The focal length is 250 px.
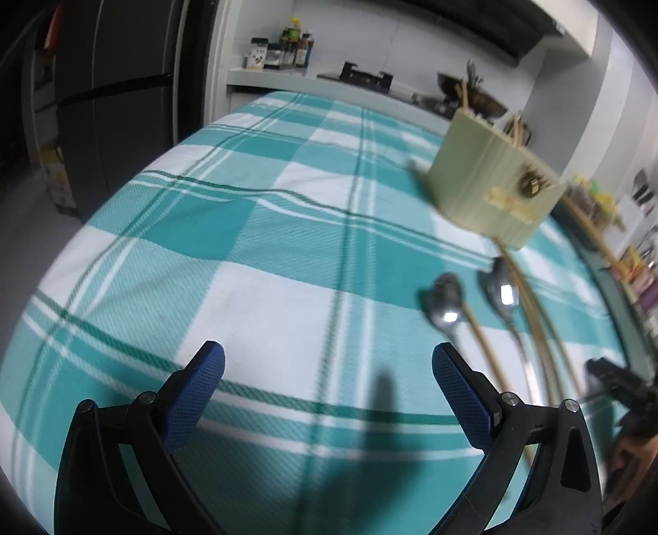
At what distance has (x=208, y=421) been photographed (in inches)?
3.78

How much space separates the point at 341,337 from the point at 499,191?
0.243 metres

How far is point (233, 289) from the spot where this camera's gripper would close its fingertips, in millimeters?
65

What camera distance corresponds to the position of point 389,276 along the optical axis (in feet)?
0.618

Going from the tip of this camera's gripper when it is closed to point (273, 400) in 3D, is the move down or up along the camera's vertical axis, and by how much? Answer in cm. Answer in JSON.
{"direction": "down", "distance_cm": 2.8}

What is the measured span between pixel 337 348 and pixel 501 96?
1.464 metres

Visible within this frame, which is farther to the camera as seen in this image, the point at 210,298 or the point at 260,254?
the point at 260,254

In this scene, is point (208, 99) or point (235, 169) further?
point (208, 99)

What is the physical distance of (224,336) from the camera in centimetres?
12.8

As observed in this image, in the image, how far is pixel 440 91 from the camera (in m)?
0.910

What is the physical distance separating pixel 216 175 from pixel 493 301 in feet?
0.964

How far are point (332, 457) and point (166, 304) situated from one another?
0.124 m

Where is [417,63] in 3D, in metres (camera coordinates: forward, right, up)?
(0.829, 0.422, 0.972)

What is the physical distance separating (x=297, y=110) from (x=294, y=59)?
0.657 metres

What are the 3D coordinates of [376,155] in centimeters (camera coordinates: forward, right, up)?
(35.3, 7.6, 17.8)

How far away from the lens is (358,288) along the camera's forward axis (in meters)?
0.173

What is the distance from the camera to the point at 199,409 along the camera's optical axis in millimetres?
78

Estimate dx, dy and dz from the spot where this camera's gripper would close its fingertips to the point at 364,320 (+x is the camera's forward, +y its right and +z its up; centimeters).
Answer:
(2.7, 2.4, 0.5)

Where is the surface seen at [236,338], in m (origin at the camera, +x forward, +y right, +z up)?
(0.129, -0.049, -0.036)

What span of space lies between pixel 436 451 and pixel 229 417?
0.113 metres

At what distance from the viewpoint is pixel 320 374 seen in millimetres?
127

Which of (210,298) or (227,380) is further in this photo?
(210,298)

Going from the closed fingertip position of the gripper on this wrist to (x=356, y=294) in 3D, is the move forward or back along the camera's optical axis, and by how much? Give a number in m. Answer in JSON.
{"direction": "forward", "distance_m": 0.039}

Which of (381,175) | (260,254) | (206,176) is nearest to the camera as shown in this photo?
(260,254)

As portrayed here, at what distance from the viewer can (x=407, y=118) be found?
0.582 meters

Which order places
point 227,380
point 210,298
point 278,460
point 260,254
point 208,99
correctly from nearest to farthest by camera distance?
point 278,460 → point 227,380 → point 210,298 → point 260,254 → point 208,99

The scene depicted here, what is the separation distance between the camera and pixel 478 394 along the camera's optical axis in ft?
0.224
